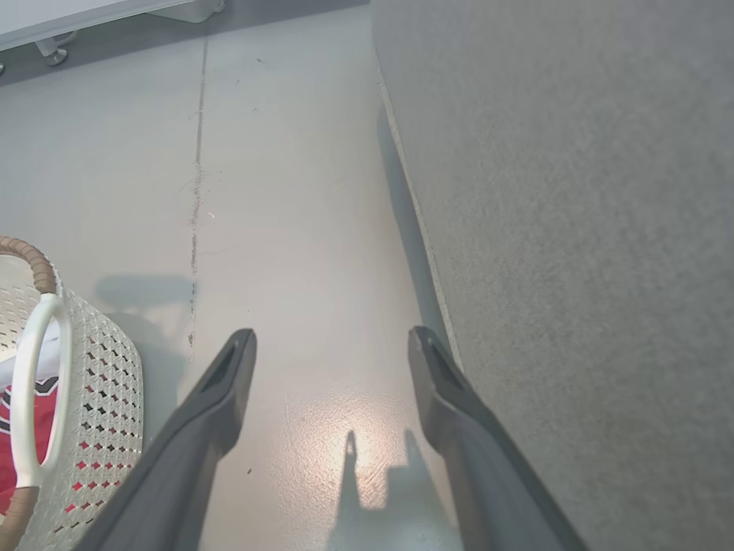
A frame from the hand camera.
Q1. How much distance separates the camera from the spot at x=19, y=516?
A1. 6.3 inches.

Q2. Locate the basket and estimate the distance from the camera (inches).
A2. x=97, y=383, 9.2 inches

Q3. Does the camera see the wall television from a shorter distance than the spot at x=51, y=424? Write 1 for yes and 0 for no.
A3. Not found.

